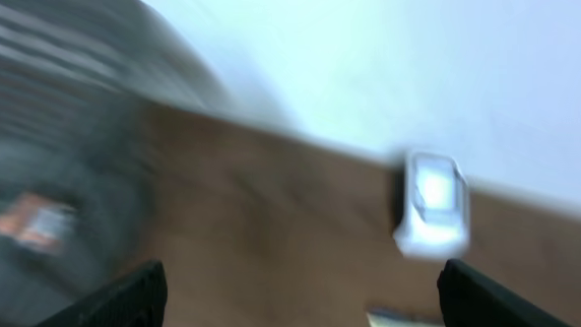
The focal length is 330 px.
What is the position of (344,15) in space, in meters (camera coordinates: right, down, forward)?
(0.061, -0.164, 0.363)

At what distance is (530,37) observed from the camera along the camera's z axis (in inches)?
13.22

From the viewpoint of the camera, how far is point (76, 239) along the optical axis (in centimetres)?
37.6

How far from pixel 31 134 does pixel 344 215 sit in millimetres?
431

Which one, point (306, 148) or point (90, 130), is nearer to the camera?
point (90, 130)

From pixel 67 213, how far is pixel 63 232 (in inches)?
0.87

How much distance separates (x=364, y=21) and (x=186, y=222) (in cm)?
33.4

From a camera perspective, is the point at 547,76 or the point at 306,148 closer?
the point at 547,76

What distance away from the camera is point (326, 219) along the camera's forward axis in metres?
0.487

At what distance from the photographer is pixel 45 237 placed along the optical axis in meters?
0.369

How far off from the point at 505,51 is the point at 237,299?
421 mm

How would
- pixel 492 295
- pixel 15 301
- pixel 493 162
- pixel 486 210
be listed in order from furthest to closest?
pixel 486 210 > pixel 493 162 > pixel 15 301 > pixel 492 295

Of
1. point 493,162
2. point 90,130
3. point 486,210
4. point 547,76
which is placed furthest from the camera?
point 486,210

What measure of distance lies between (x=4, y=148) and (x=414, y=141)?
0.544 metres

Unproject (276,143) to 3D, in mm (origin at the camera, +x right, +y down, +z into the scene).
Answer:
(-22, -32, 543)

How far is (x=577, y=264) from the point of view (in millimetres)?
535

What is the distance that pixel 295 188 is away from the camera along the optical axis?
50.4 centimetres

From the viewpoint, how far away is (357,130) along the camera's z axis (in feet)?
1.635

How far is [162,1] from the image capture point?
39.8cm

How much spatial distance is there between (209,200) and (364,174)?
250mm

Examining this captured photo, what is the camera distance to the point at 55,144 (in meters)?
0.427

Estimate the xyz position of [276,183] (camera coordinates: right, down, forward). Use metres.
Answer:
(-0.020, 0.030, 0.503)

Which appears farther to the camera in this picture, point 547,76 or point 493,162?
point 493,162
